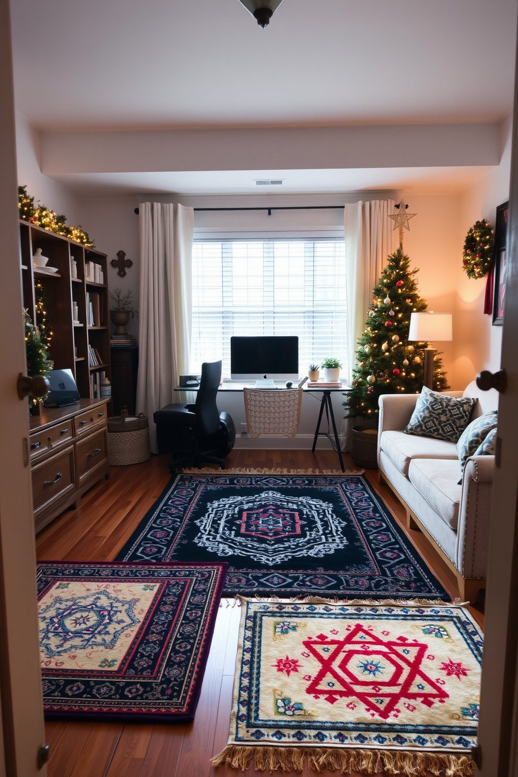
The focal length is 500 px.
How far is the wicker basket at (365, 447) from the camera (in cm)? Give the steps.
Edges: (363, 426), (362, 468)
Real size ≈ 38.5 cm
Apparent size = √((363 - 362)² + (468 - 426)²) = 42 px
Depth = focal length · real size / apparent size = 500 · 38.5 / 42 = 458.3 cm
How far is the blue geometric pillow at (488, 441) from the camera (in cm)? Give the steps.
Edges: (496, 427), (476, 455)
Real size ≈ 17.3 cm
Apparent size = √((496 - 476)² + (455 - 427)²) = 34 px
Depth = focal length · real size / apparent size = 500 · 17.3 / 34 = 254.4 cm
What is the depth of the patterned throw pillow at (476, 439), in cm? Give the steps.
Edges: (496, 410), (458, 459)
Real size ≈ 35.8 cm
Apparent size = √((496 - 458)² + (459 - 410)²) = 62 px
Depth = focal length · real size / apparent size = 500 · 35.8 / 62 = 288.7 cm
